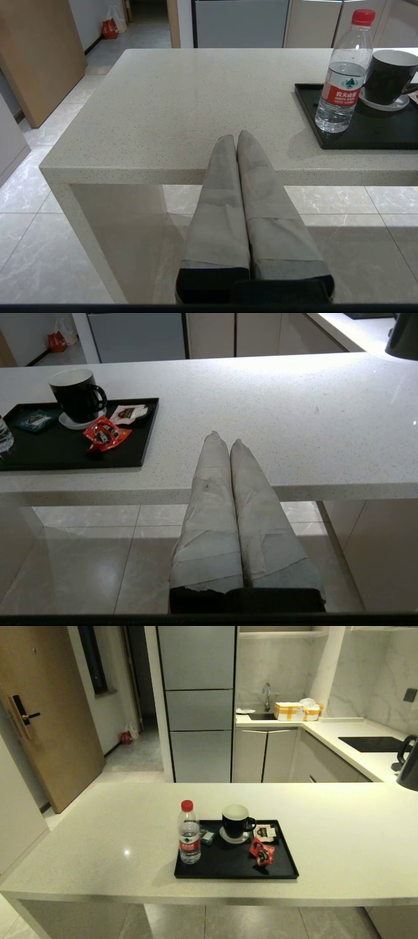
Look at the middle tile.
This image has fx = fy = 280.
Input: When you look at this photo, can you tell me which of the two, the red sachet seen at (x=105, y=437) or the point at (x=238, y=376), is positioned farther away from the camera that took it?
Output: the point at (x=238, y=376)
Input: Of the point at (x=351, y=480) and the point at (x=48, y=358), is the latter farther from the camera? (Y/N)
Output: Y
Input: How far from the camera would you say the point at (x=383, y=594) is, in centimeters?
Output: 99.4 cm
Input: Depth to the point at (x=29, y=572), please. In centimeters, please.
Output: 128.4 cm
